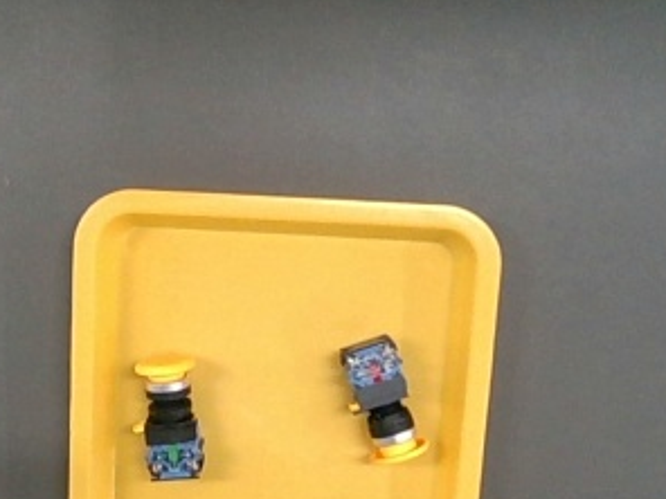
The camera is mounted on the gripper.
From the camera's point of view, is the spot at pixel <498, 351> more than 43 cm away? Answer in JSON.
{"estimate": true}
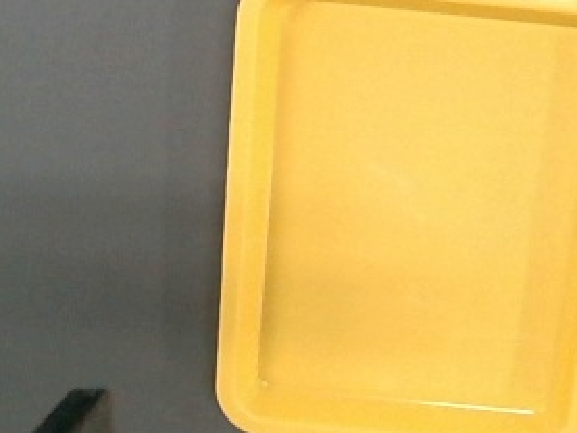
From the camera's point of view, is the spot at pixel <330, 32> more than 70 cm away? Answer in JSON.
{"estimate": false}
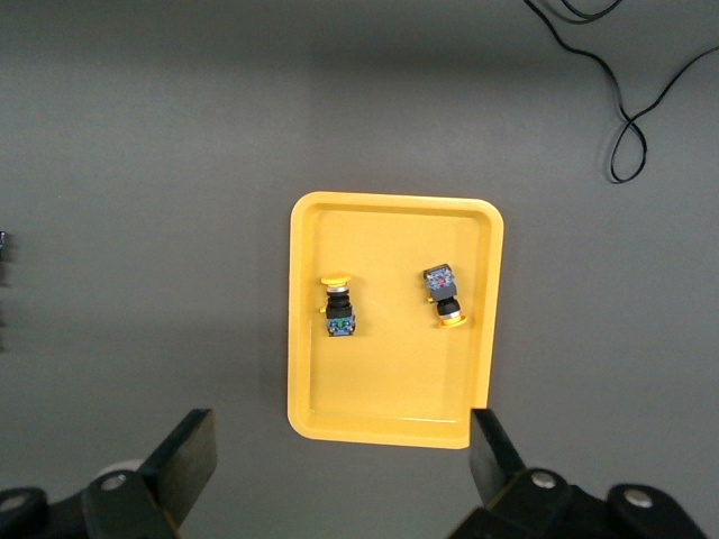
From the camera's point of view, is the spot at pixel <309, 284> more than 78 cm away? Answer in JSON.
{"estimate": false}
